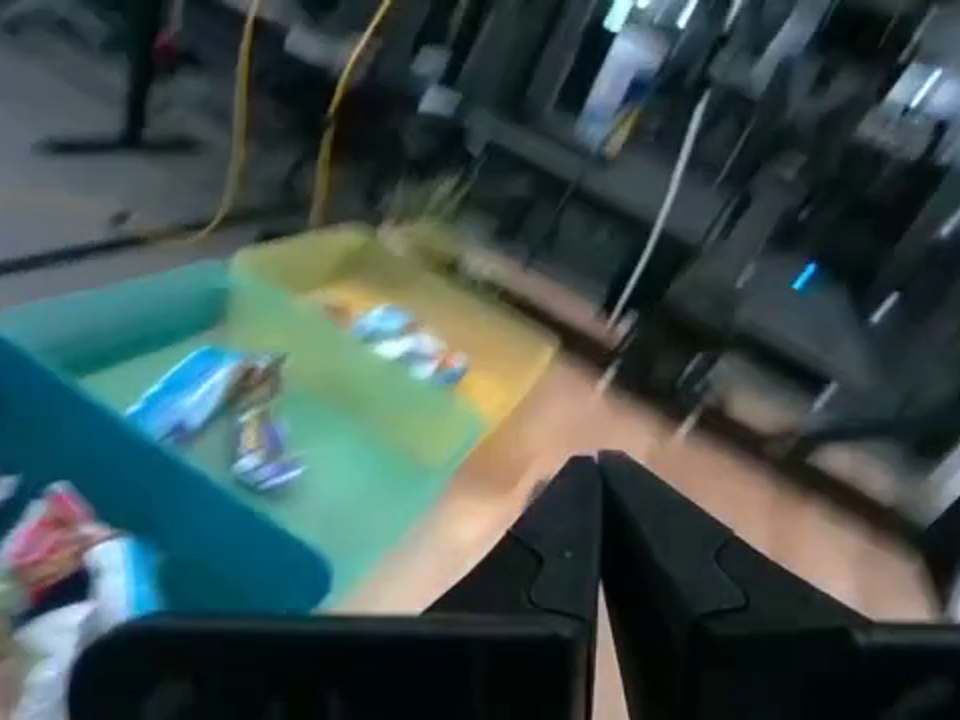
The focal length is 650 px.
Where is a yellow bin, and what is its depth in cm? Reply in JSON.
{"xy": [331, 263], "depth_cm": 66.9}
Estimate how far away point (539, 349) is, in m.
0.644
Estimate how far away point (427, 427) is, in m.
0.499
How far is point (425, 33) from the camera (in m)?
3.045
